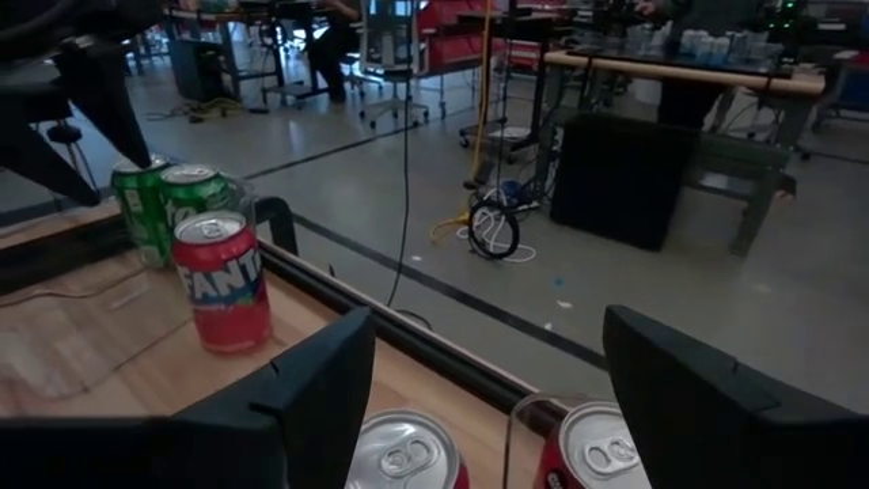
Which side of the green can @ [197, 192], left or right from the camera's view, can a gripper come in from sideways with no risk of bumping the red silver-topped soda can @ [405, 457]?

left

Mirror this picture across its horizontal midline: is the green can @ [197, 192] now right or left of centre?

left

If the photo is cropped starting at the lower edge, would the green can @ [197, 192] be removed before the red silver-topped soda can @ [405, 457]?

no

